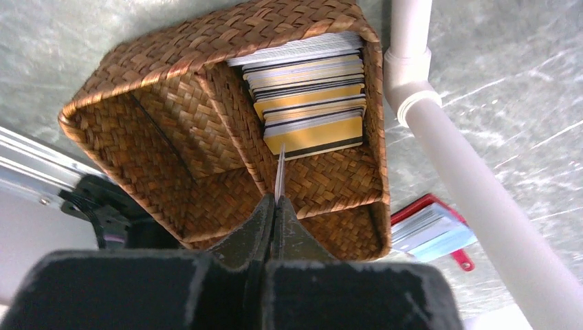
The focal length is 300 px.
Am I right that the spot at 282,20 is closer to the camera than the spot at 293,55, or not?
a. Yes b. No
a. Yes
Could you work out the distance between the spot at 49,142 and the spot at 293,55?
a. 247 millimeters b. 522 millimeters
a. 247 millimeters
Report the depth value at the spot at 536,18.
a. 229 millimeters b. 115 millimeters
a. 229 millimeters
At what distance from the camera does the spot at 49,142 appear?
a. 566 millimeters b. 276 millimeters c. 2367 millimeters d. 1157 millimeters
b. 276 millimeters
